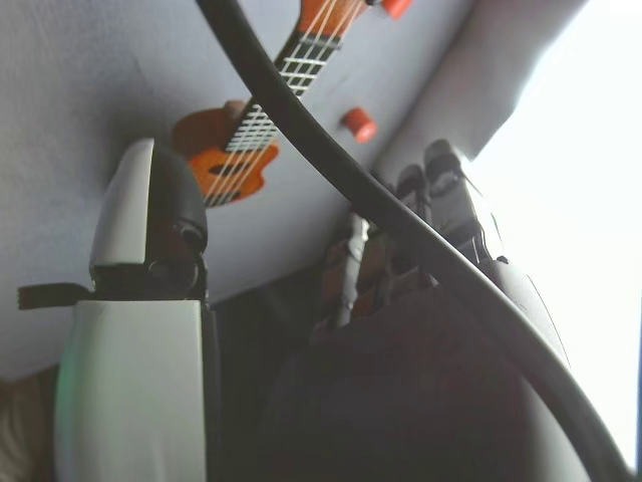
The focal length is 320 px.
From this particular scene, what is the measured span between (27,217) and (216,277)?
0.312 m

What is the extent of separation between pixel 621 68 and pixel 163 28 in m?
0.426

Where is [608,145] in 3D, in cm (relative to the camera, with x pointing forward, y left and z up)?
(37.1, -31.1, 12.2)

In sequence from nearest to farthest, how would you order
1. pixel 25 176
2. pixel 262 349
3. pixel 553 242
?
1. pixel 25 176
2. pixel 553 242
3. pixel 262 349

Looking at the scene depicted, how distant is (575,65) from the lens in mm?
346

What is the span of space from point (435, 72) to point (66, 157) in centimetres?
41.1

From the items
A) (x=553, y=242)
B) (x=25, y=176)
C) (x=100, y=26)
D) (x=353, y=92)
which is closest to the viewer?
(x=100, y=26)

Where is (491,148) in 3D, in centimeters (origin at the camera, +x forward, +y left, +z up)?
(41.6, -19.3, 13.0)

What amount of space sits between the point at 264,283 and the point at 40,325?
0.387m

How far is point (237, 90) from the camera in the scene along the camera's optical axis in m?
0.299

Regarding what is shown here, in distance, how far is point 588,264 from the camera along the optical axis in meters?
0.451

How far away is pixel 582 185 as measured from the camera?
0.412 metres

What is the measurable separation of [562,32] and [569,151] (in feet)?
0.487

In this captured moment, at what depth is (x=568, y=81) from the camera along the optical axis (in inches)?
14.24

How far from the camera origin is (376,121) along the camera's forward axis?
0.448 meters

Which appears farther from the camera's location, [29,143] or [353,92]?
[353,92]

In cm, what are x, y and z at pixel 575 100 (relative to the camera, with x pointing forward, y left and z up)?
(36.7, -26.9, 17.1)

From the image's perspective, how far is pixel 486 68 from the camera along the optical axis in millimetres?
368

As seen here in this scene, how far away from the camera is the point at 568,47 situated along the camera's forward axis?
0.320 meters

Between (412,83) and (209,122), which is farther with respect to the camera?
(412,83)

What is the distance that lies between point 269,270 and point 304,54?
0.558 m

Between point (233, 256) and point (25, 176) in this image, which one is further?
point (233, 256)

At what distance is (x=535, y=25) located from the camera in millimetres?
316
